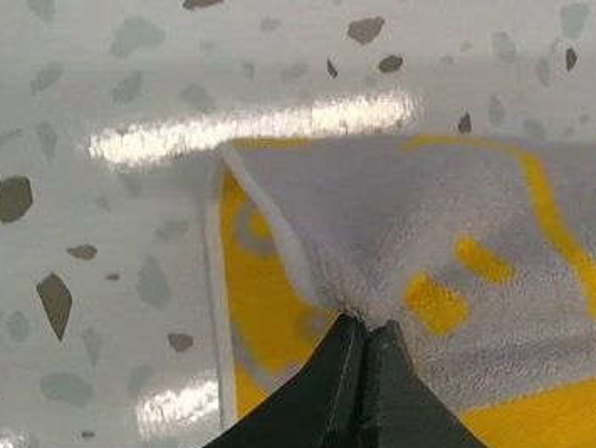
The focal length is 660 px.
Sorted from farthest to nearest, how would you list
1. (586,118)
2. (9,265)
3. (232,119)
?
1. (586,118)
2. (232,119)
3. (9,265)

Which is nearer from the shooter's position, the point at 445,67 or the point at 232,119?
the point at 232,119

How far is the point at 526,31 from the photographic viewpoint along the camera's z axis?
34.5 centimetres

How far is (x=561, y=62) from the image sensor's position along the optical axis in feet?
1.160

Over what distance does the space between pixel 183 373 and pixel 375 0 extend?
0.645 ft

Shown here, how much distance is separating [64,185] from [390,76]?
15.6cm

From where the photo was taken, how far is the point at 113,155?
11.30 inches

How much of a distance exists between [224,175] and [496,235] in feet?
0.511

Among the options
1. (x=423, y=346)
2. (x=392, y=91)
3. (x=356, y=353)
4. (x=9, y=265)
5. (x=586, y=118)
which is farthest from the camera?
(x=586, y=118)

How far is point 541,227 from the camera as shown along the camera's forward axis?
179 millimetres

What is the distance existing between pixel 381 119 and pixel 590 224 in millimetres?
156

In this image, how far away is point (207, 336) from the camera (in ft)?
0.994

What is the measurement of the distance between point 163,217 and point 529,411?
0.608ft

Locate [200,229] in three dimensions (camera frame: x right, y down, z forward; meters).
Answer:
(-0.042, 0.002, 0.300)

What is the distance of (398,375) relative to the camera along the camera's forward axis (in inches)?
4.08

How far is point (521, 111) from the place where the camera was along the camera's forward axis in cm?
34.7

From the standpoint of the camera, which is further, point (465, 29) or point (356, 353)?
point (465, 29)

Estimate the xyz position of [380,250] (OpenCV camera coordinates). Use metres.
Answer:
(0.020, 0.007, 0.159)

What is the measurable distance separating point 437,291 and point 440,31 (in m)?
0.209

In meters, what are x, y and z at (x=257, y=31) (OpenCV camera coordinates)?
(-0.017, -0.087, 0.302)

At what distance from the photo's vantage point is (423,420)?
85 millimetres

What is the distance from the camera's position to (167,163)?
29.4 centimetres

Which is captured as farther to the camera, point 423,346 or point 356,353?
point 423,346
